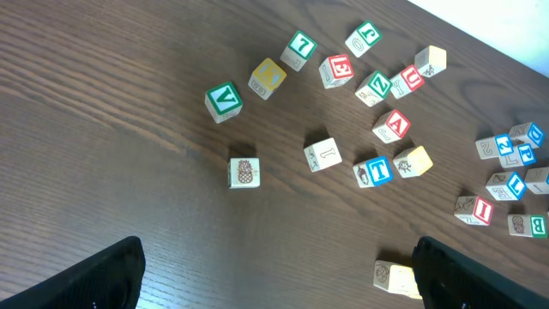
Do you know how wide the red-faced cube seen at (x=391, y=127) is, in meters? 0.039 m
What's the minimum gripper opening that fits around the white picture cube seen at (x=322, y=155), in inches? 1.5 in
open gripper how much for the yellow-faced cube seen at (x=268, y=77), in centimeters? 3.9 cm
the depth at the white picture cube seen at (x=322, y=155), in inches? 12.5 in
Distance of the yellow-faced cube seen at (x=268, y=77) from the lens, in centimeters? 31.6 cm
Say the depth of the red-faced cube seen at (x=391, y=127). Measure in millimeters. 351 mm
